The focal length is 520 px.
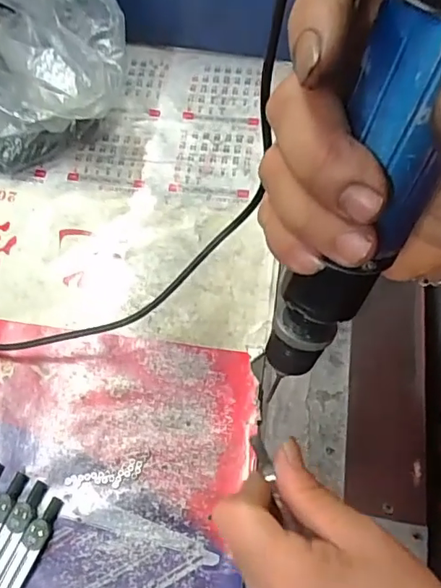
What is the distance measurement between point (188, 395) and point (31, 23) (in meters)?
0.296

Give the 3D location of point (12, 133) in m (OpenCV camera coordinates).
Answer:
(-0.156, -0.117, 0.402)

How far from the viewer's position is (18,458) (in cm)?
32.3

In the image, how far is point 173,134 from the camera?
452 mm

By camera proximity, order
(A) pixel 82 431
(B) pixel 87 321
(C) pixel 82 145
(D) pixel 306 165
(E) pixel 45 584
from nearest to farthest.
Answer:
(D) pixel 306 165, (E) pixel 45 584, (A) pixel 82 431, (B) pixel 87 321, (C) pixel 82 145

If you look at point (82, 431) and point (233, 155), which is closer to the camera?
point (82, 431)

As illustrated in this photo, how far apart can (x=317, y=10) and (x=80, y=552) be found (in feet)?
0.970

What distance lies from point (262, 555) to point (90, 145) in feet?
1.145

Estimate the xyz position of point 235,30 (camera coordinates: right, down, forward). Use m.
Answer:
(0.009, -0.208, 0.468)

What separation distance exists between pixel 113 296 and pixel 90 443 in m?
0.110

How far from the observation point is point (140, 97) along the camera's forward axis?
470mm

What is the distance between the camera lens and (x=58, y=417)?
339mm

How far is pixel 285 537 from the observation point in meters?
0.210

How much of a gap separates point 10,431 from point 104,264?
14.1cm

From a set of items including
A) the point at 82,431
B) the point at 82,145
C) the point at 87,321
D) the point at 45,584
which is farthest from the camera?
the point at 82,145

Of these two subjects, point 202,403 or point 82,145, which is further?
point 82,145

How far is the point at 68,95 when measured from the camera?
1.282ft

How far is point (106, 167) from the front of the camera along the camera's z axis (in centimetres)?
43.3

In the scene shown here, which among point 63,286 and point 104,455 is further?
point 63,286

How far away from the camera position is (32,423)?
13.24 inches

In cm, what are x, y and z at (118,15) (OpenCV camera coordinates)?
(-7.6, -19.7, 41.2)

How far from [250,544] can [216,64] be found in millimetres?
403

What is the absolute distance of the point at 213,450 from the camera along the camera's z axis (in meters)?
0.333
